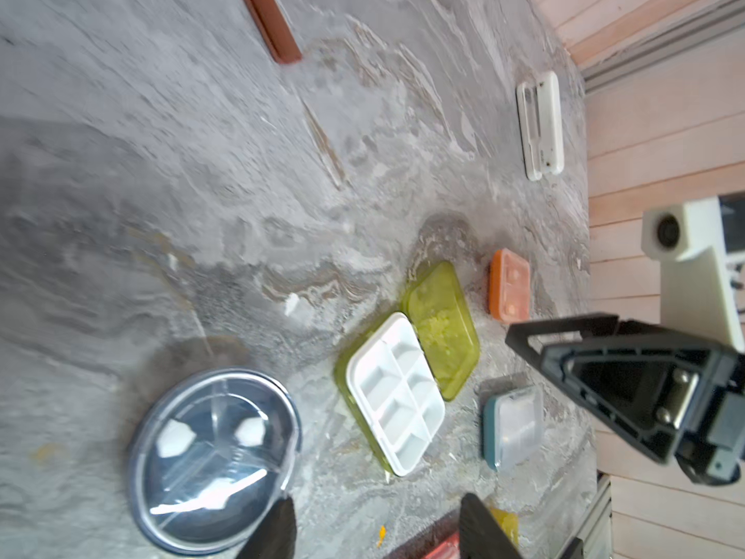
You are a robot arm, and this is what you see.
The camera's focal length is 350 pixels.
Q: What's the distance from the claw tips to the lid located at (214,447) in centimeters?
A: approx. 9.6 cm
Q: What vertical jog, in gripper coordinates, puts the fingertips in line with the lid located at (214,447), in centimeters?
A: 3.3 cm down
